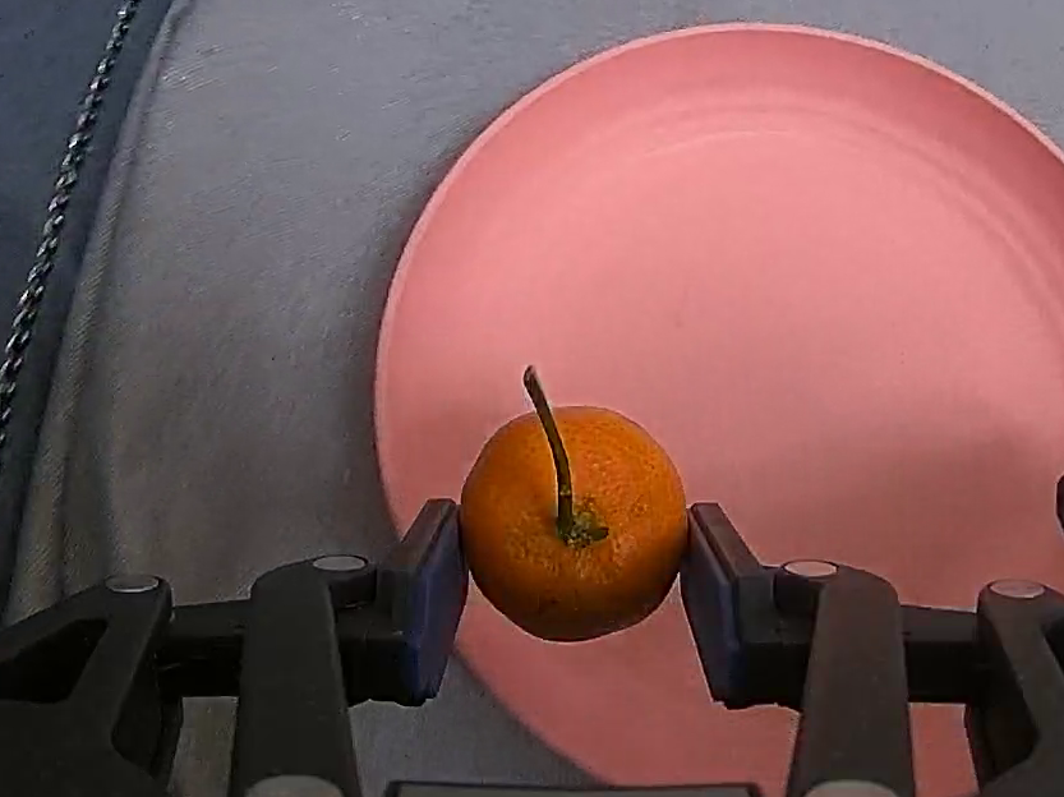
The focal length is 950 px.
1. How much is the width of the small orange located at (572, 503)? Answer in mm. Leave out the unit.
34
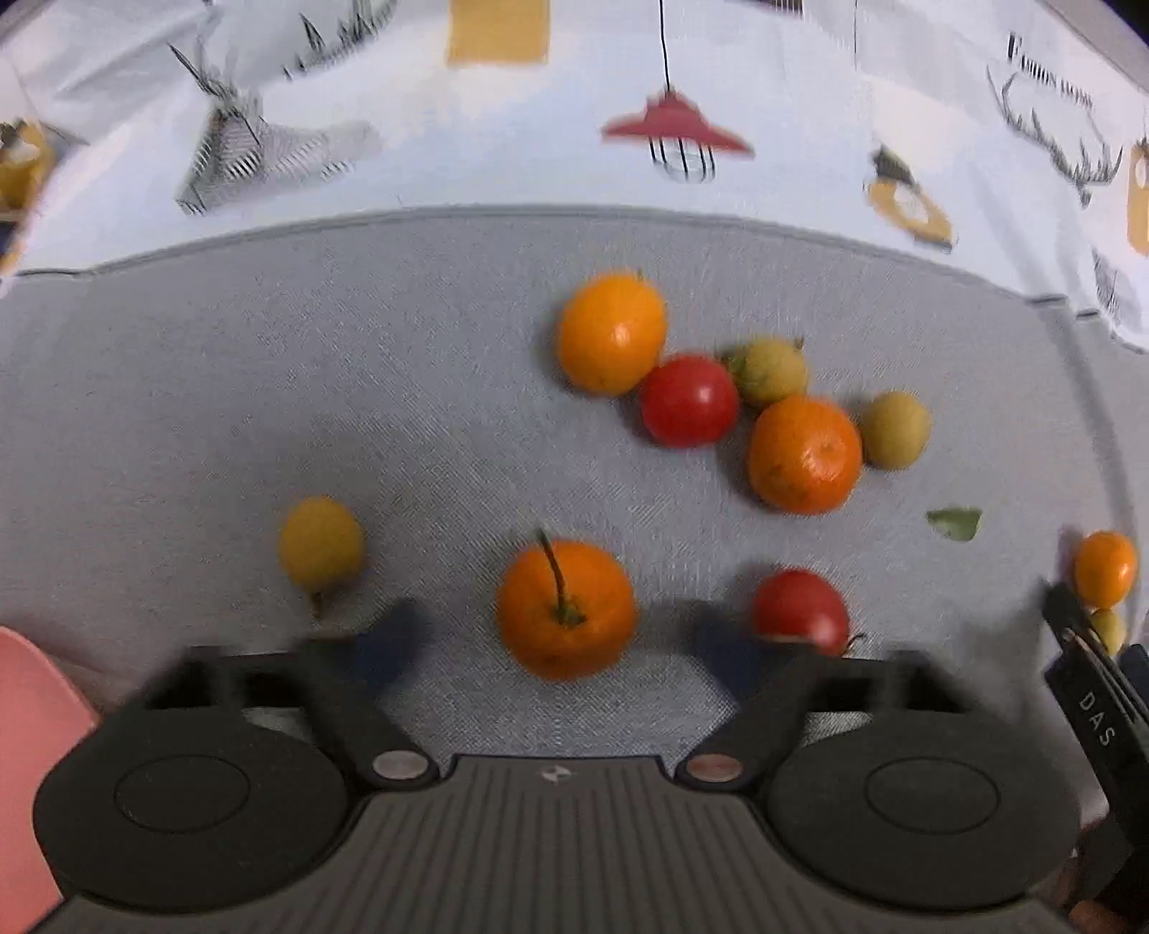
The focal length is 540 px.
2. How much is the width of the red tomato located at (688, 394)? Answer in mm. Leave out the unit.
32
